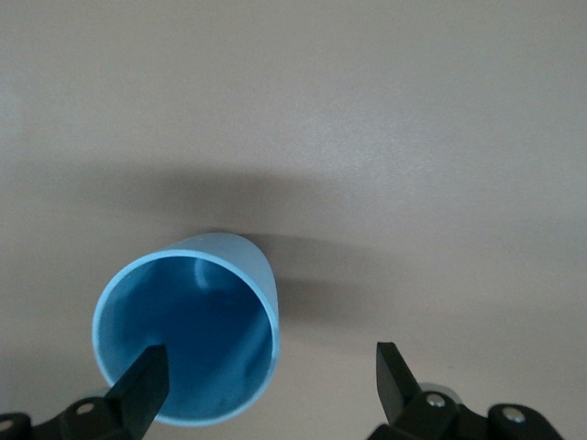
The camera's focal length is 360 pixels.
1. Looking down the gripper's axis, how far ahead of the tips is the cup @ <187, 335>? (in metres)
0.041 m
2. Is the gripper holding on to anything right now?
No, its fingers are spread apart
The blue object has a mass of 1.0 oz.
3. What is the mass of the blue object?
1.0 oz
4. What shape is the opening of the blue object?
Its opening is round.
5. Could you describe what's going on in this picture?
A blue cup with its open end facing the camera is on a plain, greyish surface, with soft shadows beside it. Two black gripper fingers reach in from the bottom edge, and the left one overlaps the cup's rim in the view.
